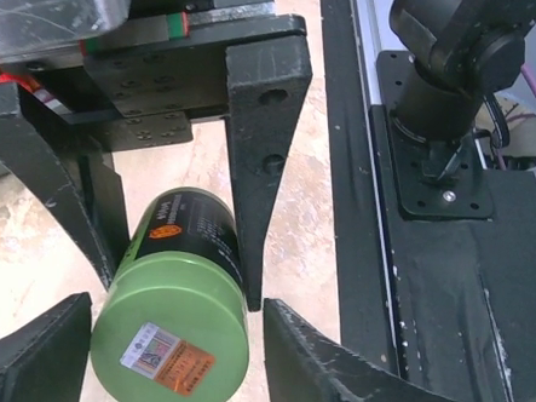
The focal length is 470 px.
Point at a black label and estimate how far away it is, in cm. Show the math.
Position in the image: (190, 223)
Endpoints: (150, 220), (238, 244)
Span in the image = sqrt((238 - 150)^2 + (244 - 220)^2) = 91 px
Actual span: about 3.7 cm
Distance from the camera = focal length * actual span / span in the image = 470 * 3.7 / 91 = 19.1 cm
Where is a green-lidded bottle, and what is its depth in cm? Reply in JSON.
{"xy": [168, 348], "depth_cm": 14.3}
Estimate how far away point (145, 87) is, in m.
0.149
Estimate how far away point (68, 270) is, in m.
0.365
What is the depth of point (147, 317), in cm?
14.0
